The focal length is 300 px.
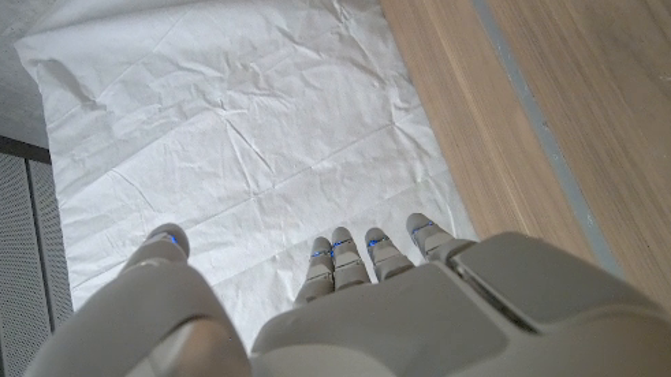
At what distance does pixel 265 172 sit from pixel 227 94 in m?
0.175

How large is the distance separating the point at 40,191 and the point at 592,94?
1.892 metres

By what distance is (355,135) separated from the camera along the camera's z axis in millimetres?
582

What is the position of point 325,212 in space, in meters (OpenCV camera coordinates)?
(-0.021, 0.042, 0.562)

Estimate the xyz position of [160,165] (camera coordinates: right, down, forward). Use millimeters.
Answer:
(-382, -45, 621)

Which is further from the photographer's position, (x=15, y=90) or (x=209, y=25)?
(x=15, y=90)

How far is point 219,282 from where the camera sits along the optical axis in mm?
565

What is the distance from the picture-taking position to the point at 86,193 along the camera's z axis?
64.0 centimetres

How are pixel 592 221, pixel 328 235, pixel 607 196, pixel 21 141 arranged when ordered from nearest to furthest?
pixel 607 196
pixel 592 221
pixel 328 235
pixel 21 141

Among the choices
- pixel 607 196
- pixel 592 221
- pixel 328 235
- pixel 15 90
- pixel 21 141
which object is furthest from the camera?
pixel 21 141

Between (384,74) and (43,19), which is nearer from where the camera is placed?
(384,74)

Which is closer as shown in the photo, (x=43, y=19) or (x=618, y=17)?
(x=618, y=17)

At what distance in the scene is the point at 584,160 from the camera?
9.76 inches

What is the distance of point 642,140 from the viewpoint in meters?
0.199

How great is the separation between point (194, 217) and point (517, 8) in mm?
571

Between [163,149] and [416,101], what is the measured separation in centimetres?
52.2

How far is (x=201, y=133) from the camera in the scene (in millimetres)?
616

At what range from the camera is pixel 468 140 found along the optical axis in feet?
1.428

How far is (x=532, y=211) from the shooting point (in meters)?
0.338

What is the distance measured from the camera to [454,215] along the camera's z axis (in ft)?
1.738

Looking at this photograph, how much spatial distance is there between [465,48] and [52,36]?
3.214ft

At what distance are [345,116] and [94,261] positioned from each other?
615mm

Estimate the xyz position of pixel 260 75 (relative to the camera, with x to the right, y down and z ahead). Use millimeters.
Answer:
(-156, -208, 614)
